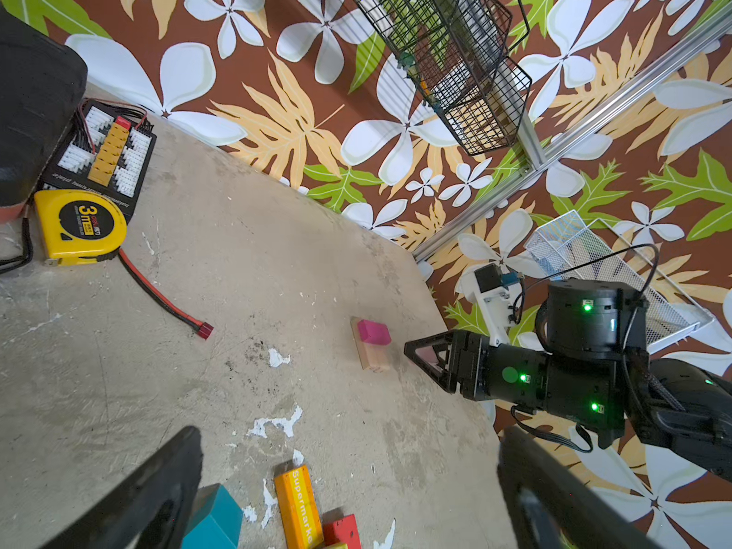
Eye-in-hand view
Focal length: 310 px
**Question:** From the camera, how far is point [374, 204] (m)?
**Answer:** 0.751

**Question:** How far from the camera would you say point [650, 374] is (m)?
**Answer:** 0.268

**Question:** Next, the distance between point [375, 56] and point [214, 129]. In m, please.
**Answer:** 0.282

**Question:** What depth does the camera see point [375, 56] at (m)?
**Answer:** 0.487

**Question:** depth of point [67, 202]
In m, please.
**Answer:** 0.235

